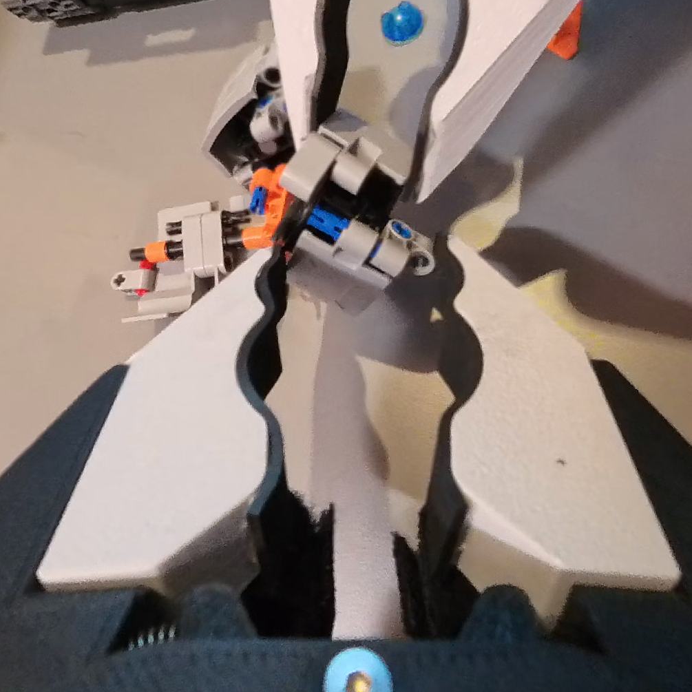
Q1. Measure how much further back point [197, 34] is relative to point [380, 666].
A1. About 0.185 m

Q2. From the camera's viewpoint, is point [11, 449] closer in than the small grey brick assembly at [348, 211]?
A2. Nope

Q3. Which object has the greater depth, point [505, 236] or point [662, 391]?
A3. Point [505, 236]

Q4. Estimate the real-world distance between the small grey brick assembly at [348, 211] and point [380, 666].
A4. About 0.101 m

